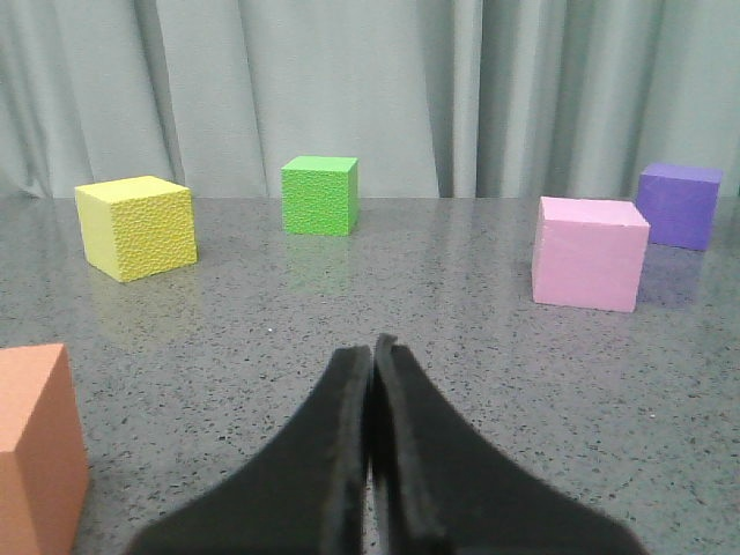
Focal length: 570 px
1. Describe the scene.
Several brightly coloured blocks are spread out on a dark, speckled surface, with pale drapery behind them. A dark gripper points in from the bottom of the view.
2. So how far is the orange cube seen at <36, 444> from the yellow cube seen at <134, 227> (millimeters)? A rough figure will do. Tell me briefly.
~256 mm
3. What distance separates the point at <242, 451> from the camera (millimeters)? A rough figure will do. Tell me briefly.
241 mm.
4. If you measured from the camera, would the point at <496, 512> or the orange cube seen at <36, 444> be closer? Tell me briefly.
Looks like the point at <496, 512>.
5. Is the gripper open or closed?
It looks closed.
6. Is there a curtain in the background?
Yes, a pale curtain hangs behind the surface.
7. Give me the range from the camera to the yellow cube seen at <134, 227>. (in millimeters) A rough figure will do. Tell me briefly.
Estimated at 403 mm.
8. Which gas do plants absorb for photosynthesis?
Carbon dioxide.
